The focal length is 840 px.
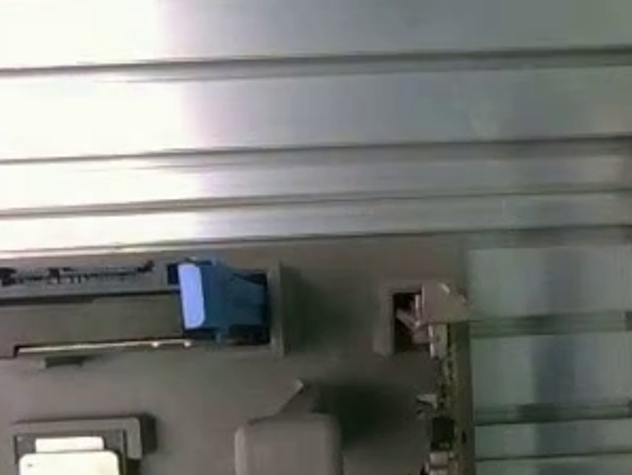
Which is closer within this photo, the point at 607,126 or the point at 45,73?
the point at 607,126

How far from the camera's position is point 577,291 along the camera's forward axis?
0.365 m

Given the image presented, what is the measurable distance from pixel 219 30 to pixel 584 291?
0.199 m

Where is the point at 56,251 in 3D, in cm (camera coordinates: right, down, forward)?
(-11.5, 0.7, 38.7)

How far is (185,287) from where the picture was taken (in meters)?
0.212

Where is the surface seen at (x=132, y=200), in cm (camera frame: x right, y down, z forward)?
(-8.0, -1.5, 38.4)

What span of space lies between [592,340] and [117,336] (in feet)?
0.742

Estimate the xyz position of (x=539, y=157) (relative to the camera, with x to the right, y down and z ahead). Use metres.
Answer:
(0.100, -0.035, 0.372)

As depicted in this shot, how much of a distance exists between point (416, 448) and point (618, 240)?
0.425 ft

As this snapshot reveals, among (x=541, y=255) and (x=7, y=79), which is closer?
(x=541, y=255)

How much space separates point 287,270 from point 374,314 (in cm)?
4.3

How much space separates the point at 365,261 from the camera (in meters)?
0.369

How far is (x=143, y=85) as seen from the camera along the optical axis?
15.31 inches

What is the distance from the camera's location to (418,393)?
0.361 metres

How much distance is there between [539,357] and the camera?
364mm

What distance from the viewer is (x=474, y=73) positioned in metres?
0.377

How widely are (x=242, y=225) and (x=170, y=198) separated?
34mm

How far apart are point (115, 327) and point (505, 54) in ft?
0.761

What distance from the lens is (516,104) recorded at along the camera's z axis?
37.5 centimetres

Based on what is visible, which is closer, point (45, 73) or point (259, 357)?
point (259, 357)

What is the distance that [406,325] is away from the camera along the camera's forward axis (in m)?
0.331
